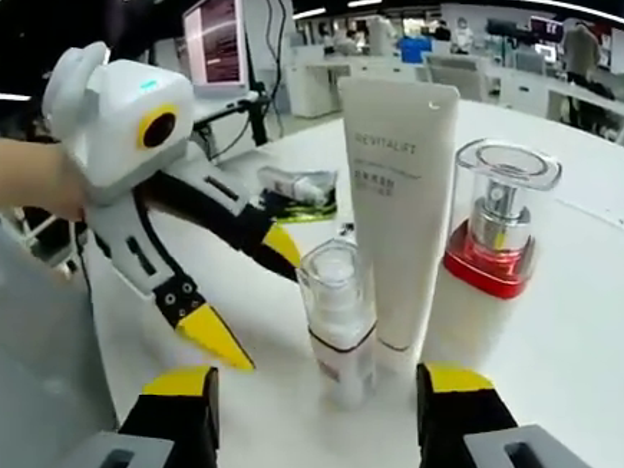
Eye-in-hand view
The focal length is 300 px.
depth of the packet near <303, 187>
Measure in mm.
410 millimeters
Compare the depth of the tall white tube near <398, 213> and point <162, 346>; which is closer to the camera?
the tall white tube near <398, 213>
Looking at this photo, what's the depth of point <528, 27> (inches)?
121.5 inches
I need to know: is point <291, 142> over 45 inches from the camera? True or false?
false
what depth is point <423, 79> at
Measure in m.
2.134 meters
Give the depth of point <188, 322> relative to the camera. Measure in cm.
15.2 centimeters
